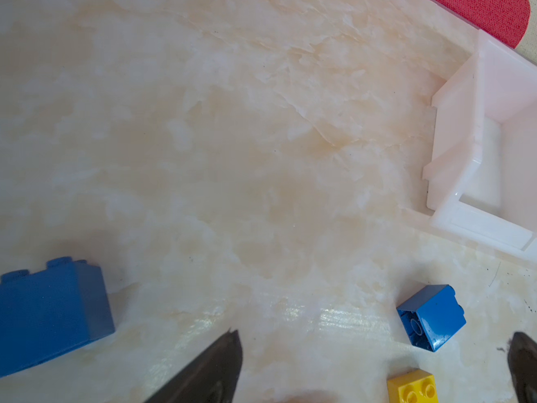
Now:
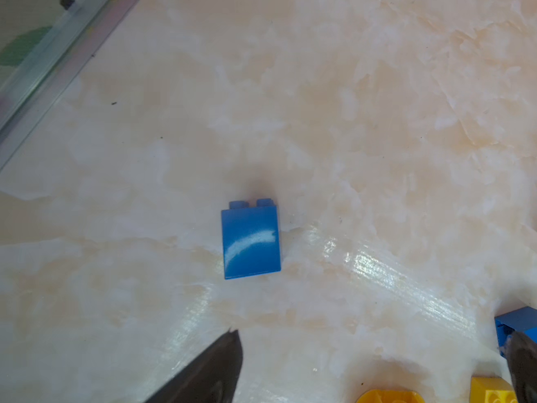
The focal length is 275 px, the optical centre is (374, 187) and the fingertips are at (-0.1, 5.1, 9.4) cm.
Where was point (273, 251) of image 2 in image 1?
[78, 319]
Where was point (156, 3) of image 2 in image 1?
out of view
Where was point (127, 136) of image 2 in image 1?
out of view
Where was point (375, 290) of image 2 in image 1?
[251, 325]
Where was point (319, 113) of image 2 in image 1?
[143, 150]
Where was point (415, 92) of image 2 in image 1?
[258, 109]
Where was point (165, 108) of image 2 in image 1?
out of view
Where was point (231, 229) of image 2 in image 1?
[3, 309]
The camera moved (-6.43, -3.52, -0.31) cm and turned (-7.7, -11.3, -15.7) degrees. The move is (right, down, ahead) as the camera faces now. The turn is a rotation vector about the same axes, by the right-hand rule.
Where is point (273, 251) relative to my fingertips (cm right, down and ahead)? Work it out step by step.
Match in image 1: (78, 319)
Lens distortion: small
With the camera's turn undone = (78, 319) rotated by (7.7, 11.3, 15.7) degrees = (168, 198)
Parallax in x = 168 - 273 = -105 px
Pixels from centre = 168 - 374 = -206 px
Depth = (focal length * move right - pixels from centre * move ahead) / parallax = (275 * (-6.43) - (-206) * (-0.31)) / (-105) = (-1768.25 - 63.86) / (-105) = -1832.11 / (-105) = 17.4 cm
Right of the camera ≈ -6.4 cm
Down from the camera ≈ 3.8 cm
From the fingertips = (right, down, depth) - fingertips = (-6.4, 3.8, 17.4) - (-0.1, 5.1, 9.4) = (-6.3, -1.3, 8.0) cm
Between the fingers? no
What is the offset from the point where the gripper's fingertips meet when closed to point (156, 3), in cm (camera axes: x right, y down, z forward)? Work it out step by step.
Match in image 1: out of view, so can't triangulate
Depth ≈ 19.3 cm
Right of the camera ≈ -15.3 cm
Down from the camera ≈ -12.1 cm
From the fingertips = (right, down, depth) - fingertips = (-15.3, -12.1, 19.3) - (-0.1, 5.1, 9.4) = (-15.2, -17.2, 9.9) cm
Between the fingers? no
